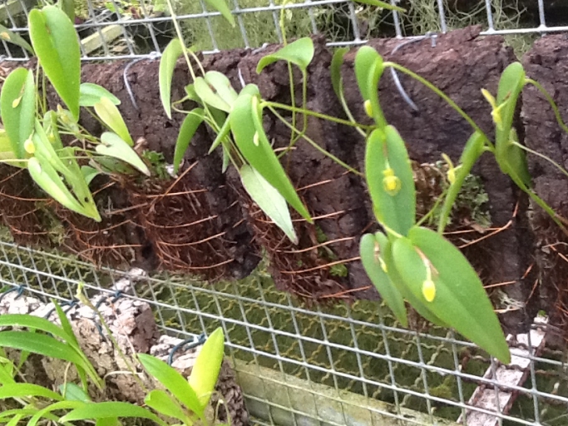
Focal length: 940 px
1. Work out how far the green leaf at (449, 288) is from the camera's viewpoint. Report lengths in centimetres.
52.7 cm
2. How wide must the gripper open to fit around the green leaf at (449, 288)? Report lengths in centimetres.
3.3 cm
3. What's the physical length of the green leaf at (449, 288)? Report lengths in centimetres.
9.0 cm
